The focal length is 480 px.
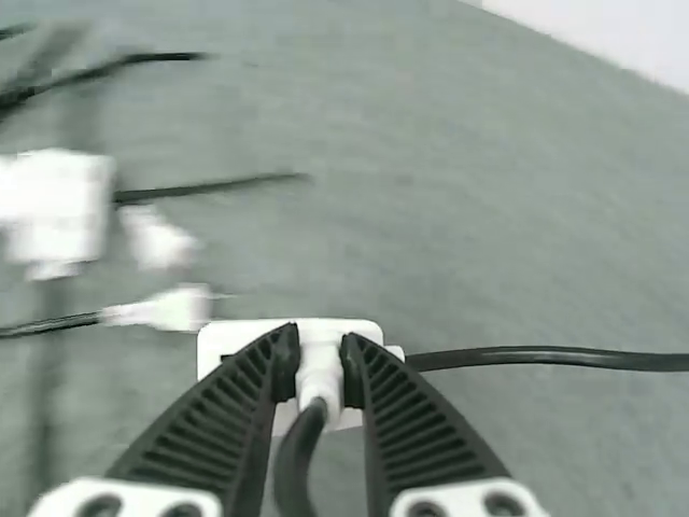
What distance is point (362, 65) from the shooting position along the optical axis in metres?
0.359

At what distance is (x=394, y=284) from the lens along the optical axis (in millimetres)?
292

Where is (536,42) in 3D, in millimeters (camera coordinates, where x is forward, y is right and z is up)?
(430, 161, 191)

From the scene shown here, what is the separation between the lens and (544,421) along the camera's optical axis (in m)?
0.283

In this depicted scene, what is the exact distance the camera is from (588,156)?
0.387 meters

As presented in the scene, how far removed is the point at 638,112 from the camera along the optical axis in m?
0.430

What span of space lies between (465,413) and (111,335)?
0.190 m

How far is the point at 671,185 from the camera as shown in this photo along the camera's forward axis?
0.400 meters

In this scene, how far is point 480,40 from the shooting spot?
1.342 feet

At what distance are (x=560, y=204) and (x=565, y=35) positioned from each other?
0.638 ft

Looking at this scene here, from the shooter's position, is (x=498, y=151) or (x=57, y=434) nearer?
(x=57, y=434)

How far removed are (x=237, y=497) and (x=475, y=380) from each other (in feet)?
0.741

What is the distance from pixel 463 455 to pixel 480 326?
21.9 cm

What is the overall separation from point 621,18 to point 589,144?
142 mm

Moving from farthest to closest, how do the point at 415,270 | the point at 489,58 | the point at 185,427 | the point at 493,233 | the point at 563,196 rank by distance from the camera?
the point at 489,58 → the point at 563,196 → the point at 493,233 → the point at 415,270 → the point at 185,427

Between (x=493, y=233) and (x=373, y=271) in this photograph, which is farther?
(x=493, y=233)

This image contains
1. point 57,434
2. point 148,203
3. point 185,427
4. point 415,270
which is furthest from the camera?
point 415,270

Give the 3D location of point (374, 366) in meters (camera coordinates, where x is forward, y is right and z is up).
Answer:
(0.115, 0.005, -0.025)

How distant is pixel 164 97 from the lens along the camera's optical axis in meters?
0.300

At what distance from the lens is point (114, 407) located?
0.739ft

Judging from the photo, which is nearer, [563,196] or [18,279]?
[18,279]

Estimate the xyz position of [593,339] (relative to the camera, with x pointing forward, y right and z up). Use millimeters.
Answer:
(316, 155, -52)

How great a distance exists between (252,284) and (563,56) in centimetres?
35.2
